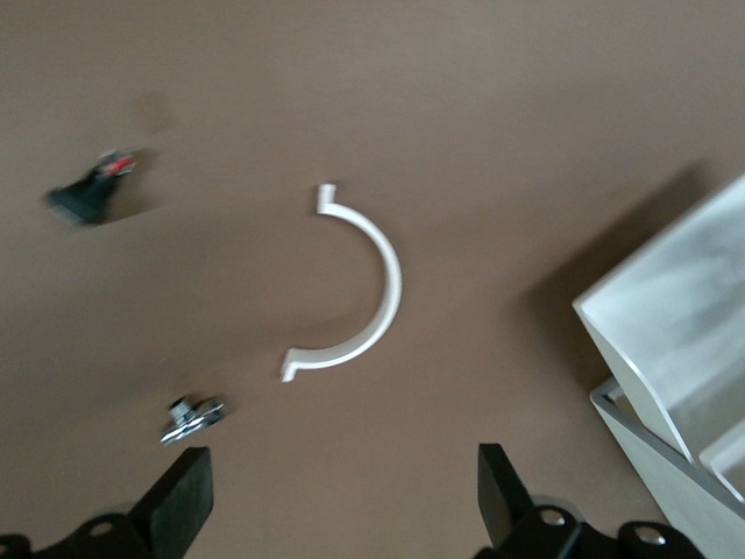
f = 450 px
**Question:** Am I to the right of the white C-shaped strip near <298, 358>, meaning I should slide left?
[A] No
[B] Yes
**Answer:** B

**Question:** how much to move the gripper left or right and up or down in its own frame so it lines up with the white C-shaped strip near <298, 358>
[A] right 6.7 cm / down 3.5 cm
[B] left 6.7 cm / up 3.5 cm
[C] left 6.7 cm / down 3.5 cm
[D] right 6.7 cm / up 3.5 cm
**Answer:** C

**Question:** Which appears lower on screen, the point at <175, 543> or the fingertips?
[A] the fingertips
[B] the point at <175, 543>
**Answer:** B

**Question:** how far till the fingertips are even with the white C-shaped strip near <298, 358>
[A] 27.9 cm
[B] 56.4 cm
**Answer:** A

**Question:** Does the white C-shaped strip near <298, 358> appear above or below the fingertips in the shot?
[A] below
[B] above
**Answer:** B

